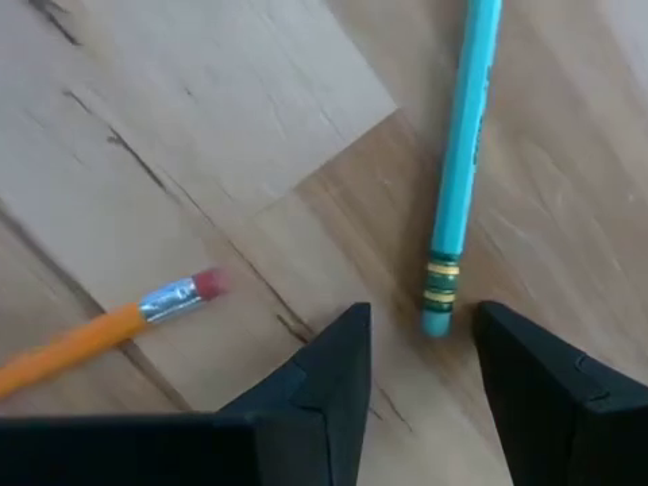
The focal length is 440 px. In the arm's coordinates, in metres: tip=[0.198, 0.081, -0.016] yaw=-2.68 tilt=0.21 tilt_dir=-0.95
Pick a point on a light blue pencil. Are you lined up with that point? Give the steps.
Light blue pencil: pixel (462, 159)
Spot straight below the gripper: (423, 321)
Error right in the image ≈ 0.008 m
Error up in the image ≈ 0.039 m
Image right, in the arm's axes = (cos(yaw), sin(yaw)) = (cos(-2.68), sin(-2.68)) = (-0.895, -0.445)
Image up, in the arm's axes = (-sin(yaw), cos(yaw)) = (0.445, -0.895)
Move = error right × image right + error up × image up = 0.008 × (-0.895, -0.445) + 0.039 × (0.445, -0.895) = (0.010, -0.038) m
New position = tip + move = (0.198, 0.081) + (0.010, -0.038) = (0.208, 0.043) m
Length of the move = √(0.010² + (-0.038)²) = 0.039 m
Lined up (within 0.02 m)? 0.039 ≥ 0.02, so no
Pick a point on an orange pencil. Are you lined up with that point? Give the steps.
Orange pencil: pixel (180, 296)
Spot straight below the gripper: (423, 321)
Error right in the image ≈ -0.059 m
Error up in the image ≈ 0.006 m
Image right, in the arm's axes = (cos(yaw), sin(yaw)) = (cos(-2.68), sin(-2.68)) = (-0.895, -0.445)
Image up, in the arm's axes = (-sin(yaw), cos(yaw)) = (0.445, -0.895)
Move = error right × image right + error up × image up = -0.059 × (-0.895, -0.445) + 0.006 × (0.445, -0.895) = (0.055, 0.021) m
New position = tip + move = (0.198, 0.081) + (0.055, 0.021) = (0.253, 0.102) m
Length of the move = √(0.055² + 0.021²) = 0.059 m
Lined up (within 0.02 m)? 0.059 ≥ 0.02, so no
